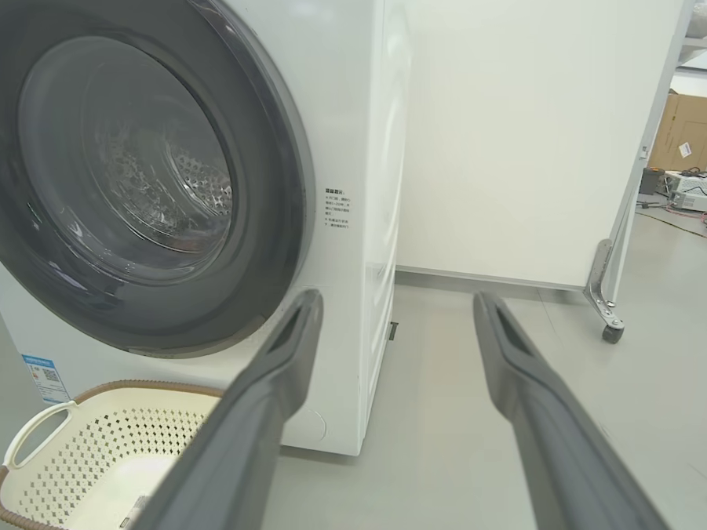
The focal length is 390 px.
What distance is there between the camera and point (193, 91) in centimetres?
36.0

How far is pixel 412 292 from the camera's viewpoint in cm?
110.2

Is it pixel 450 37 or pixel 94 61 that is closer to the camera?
pixel 94 61

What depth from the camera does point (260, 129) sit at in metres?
0.355

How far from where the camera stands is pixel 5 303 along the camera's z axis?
22.50 inches

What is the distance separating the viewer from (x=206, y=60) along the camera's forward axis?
33.9 centimetres

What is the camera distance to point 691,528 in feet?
1.652

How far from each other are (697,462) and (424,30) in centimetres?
97.9

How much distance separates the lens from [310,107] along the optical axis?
377 mm

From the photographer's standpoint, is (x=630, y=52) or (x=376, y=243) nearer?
(x=376, y=243)

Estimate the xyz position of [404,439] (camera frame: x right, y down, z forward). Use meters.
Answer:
(0.086, 0.297, 0.651)

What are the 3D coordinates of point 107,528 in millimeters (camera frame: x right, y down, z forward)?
(-323, 347, 512)

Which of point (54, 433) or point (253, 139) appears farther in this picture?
point (54, 433)

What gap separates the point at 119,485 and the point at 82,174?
1.441 ft

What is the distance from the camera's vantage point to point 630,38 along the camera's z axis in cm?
75.7

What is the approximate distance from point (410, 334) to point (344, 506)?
43.7 centimetres

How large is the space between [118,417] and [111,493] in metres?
0.103
